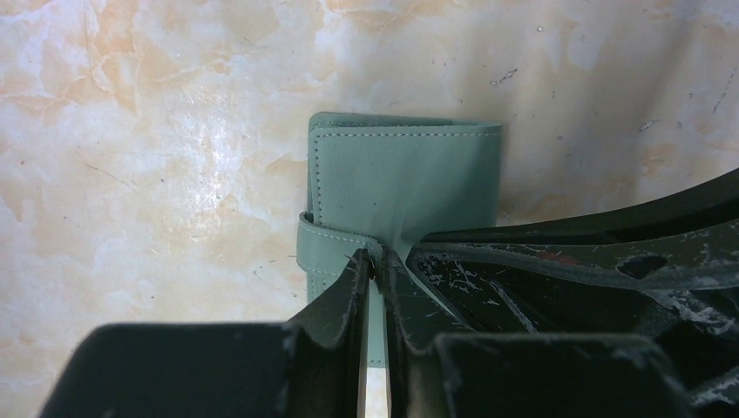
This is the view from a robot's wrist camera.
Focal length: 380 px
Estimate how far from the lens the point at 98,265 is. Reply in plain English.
About 0.178 m.

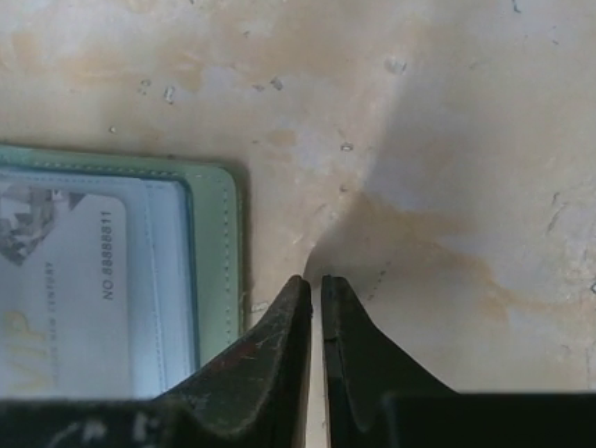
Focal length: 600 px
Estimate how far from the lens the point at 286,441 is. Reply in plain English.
About 0.098 m.

